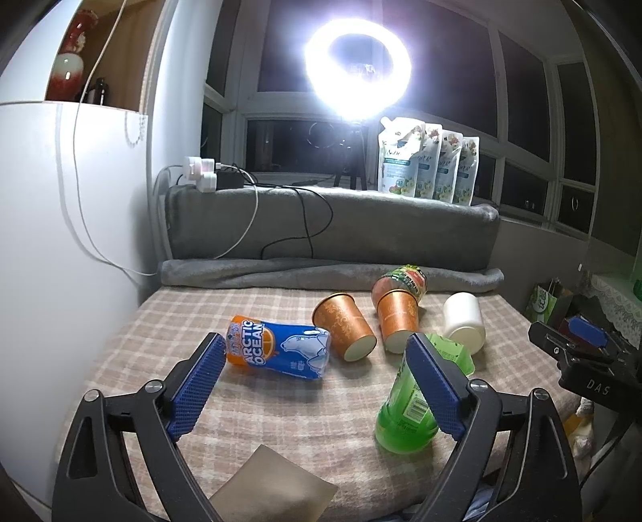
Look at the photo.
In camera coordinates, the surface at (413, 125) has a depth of 519 mm.
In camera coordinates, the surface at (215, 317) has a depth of 382 mm.
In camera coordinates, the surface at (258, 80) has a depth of 931 mm.
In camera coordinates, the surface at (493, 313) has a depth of 426 mm.
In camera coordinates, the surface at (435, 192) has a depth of 604 mm.
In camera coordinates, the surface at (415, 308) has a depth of 349 mm.
